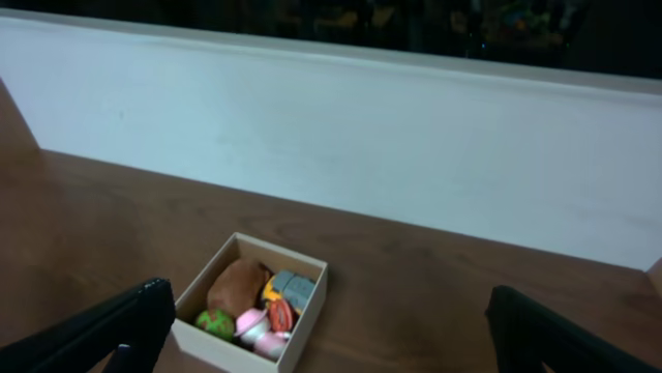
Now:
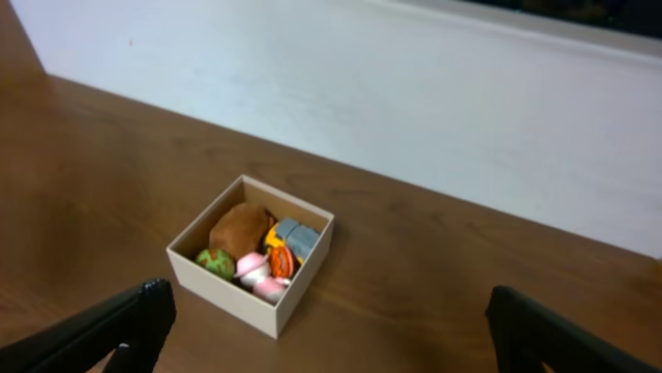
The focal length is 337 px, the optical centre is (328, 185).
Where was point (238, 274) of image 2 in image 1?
[238, 332]
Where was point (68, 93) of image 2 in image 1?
[63, 166]
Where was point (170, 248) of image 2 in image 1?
hidden
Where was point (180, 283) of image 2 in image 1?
[181, 348]
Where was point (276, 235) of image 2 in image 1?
[273, 289]
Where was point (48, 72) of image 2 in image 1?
[41, 147]
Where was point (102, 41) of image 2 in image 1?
[95, 116]
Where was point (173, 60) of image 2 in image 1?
[162, 127]
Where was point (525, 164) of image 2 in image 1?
[505, 193]
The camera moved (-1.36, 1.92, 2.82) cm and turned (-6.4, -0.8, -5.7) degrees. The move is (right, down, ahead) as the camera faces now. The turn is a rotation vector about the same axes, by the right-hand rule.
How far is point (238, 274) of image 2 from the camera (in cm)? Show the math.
Match in image 1: (238, 332)
Lens distortion: small
Without the rotation = (238, 332) rotated by (6.4, 0.8, 5.7) degrees = (235, 280)
Parallax in y = 280 - 274 = 6 px, too small to triangulate
Depth by eye ≈ 52.4 cm
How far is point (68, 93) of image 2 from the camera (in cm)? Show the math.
Match in image 1: (63, 166)
Lens distortion: small
Without the rotation = (63, 166) rotated by (6.4, 0.8, 5.7) degrees = (71, 102)
Parallax in y = 102 - 93 = 9 px, too small to triangulate
Depth by eye ≈ 90.6 cm
